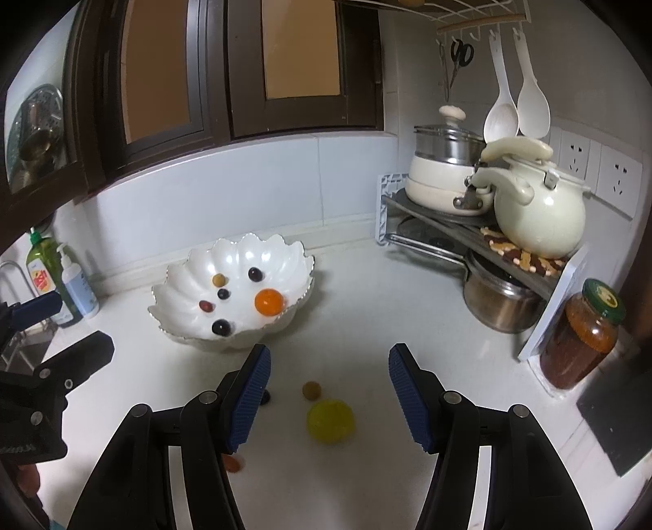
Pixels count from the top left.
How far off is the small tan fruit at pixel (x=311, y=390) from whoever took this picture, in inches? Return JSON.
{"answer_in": 10.6}
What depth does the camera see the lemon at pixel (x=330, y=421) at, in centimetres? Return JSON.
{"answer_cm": 21.2}
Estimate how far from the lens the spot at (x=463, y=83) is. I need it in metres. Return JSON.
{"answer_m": 0.310}
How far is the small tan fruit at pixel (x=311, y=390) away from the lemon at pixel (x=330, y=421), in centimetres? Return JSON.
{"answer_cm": 6.1}
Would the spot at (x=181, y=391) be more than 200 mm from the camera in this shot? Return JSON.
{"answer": true}
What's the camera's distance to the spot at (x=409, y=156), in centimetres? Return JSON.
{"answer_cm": 52.3}
